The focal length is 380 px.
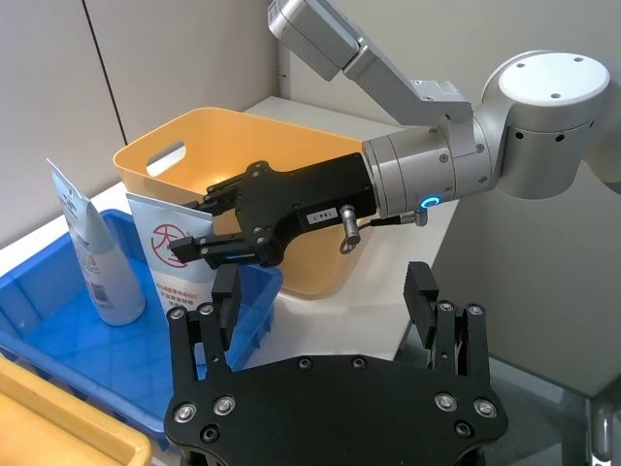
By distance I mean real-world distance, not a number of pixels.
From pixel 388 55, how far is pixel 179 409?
85.9 cm

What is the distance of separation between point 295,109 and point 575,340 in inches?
39.79

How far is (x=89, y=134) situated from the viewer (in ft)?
1.770

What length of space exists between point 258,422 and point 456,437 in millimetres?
54

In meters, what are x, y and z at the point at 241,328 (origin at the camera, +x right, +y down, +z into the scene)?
(-0.061, 0.084, 0.337)

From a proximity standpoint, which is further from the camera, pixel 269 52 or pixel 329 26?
pixel 269 52

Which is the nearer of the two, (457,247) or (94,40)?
(94,40)

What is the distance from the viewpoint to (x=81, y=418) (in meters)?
0.259

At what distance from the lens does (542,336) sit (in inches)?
44.07

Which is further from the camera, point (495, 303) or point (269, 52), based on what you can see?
point (495, 303)

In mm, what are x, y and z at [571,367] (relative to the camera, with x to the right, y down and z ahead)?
(795, 407, 1144)

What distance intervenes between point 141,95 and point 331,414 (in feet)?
2.055

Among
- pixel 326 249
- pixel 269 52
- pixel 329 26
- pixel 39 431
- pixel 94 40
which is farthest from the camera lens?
pixel 269 52

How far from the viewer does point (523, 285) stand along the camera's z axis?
1.040m

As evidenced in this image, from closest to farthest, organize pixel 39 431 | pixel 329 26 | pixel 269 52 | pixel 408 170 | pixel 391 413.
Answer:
pixel 391 413 < pixel 329 26 < pixel 408 170 < pixel 39 431 < pixel 269 52

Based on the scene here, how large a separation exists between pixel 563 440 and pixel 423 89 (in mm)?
1396

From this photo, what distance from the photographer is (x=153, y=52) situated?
592 millimetres

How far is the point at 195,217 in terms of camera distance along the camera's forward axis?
270 millimetres

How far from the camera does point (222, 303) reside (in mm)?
160

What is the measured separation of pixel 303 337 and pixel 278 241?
0.677ft

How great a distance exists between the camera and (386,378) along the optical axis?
4.61 inches

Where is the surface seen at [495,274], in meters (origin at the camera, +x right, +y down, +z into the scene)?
(0.515, 0.114, 1.053)

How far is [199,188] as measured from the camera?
605mm
